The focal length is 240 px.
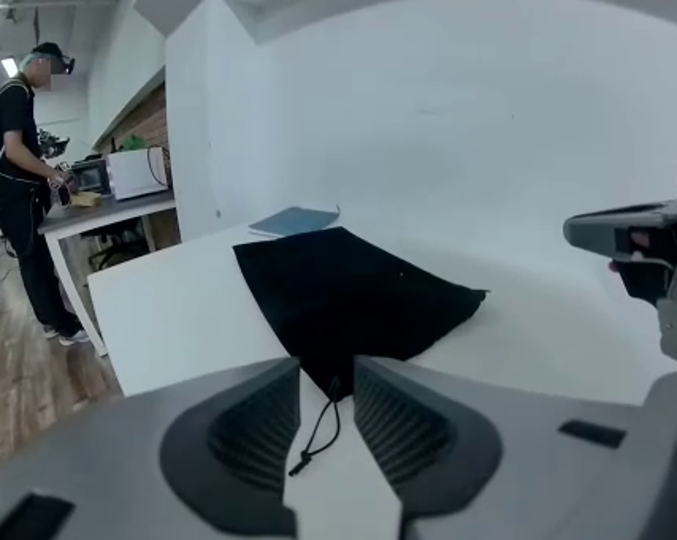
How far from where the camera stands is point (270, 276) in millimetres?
343

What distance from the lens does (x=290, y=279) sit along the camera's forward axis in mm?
335

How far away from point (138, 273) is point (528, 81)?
0.81 m

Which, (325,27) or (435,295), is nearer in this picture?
(435,295)

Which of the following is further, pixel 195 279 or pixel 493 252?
pixel 493 252

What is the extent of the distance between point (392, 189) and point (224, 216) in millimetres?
541

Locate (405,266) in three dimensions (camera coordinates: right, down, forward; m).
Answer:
(0.105, -0.004, 0.369)

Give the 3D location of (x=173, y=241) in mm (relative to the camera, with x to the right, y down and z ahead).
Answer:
(-1297, -205, 1638)

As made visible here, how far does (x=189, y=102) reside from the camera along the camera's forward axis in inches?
23.80

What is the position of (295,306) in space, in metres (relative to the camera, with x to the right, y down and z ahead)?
(-0.050, 0.044, 0.280)

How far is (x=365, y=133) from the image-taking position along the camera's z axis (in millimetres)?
538

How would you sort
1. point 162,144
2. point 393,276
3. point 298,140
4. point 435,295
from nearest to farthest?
point 435,295
point 393,276
point 298,140
point 162,144

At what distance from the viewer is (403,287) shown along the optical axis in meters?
0.32

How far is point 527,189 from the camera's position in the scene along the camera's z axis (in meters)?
0.40

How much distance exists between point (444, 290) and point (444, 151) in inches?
13.10

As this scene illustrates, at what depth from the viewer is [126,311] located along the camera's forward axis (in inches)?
9.88

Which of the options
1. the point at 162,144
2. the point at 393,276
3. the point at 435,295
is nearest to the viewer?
the point at 435,295

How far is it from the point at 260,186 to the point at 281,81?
0.36 metres

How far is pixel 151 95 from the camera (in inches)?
46.54

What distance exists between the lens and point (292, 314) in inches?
10.47

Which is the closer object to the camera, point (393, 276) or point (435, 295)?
point (435, 295)

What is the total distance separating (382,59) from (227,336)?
0.64 m

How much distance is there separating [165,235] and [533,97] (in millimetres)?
2295
